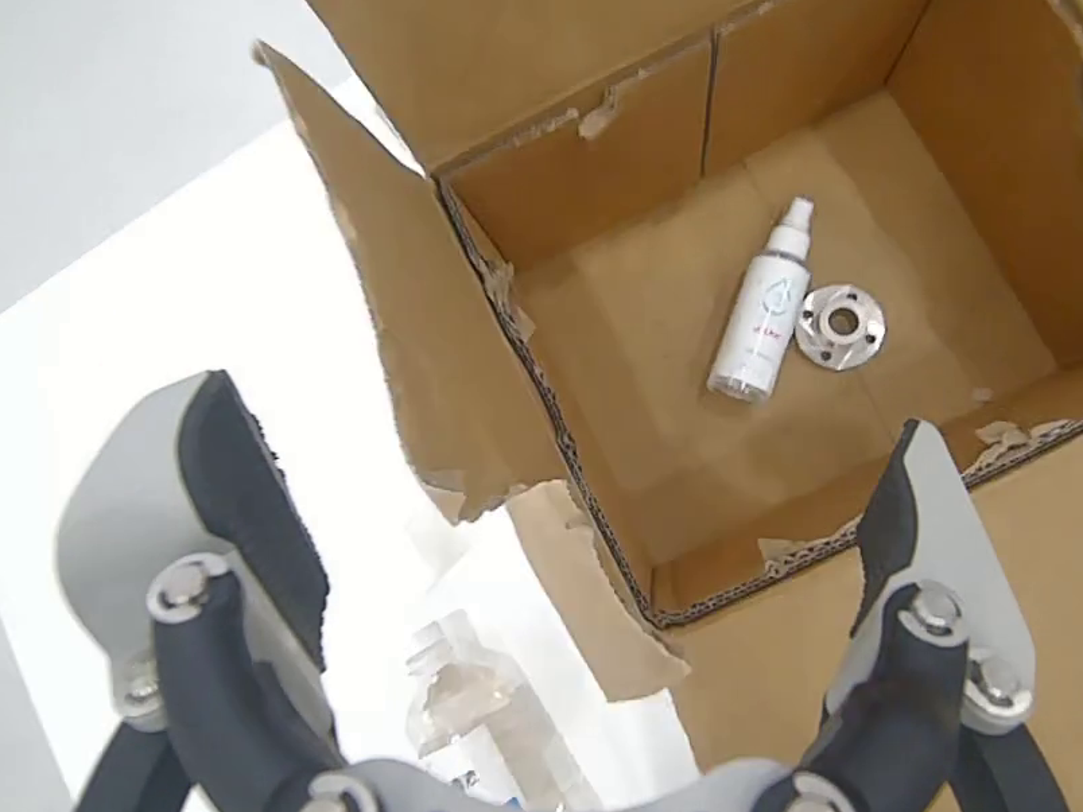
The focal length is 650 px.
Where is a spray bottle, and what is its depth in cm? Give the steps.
Pixel: (767, 311)
Edges: (735, 399), (806, 198)
Size in the image = sqrt((806 - 735)^2 + (399 - 198)^2) = 213 px
Real size: about 13.9 cm
Distance from the camera = focal length * real size / size in the image = 650 * 13.9 / 213 = 42.4 cm
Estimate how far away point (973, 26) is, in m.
0.329
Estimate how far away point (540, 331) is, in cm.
45.3
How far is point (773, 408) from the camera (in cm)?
42.7
